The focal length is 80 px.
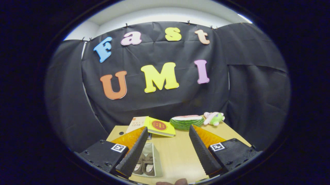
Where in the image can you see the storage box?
[156,159]

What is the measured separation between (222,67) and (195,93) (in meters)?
0.54

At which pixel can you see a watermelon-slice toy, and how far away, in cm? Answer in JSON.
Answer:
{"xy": [186, 121], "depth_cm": 62.9}

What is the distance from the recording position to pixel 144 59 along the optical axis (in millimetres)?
763

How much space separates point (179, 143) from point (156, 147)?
0.581 ft

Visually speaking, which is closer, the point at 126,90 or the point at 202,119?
the point at 202,119

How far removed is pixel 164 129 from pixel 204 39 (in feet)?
3.89

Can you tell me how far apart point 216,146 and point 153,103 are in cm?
83.8

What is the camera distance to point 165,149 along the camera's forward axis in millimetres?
480

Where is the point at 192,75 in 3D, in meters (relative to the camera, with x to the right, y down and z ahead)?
(0.253, -0.253, 0.847)

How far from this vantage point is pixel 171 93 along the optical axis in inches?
34.44

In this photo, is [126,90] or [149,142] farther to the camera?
[126,90]

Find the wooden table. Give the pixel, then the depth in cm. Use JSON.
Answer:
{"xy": [178, 153], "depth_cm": 42.3}

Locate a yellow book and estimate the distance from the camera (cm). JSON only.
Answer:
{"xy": [159, 126], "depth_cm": 62.3}

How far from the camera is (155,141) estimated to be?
57.6cm

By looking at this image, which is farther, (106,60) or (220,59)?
(220,59)

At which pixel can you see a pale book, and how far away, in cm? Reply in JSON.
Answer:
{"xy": [136, 123], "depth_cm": 67.5}

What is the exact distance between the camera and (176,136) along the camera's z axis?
24.34 inches

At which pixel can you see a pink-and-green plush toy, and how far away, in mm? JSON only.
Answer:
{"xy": [214, 118], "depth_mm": 634}

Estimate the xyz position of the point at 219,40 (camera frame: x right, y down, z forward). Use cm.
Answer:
(67.2, -82.6, 70.7)

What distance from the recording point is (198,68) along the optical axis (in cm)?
83.4

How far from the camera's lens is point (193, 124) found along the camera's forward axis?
2.052ft

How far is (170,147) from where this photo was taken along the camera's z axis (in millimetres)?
491
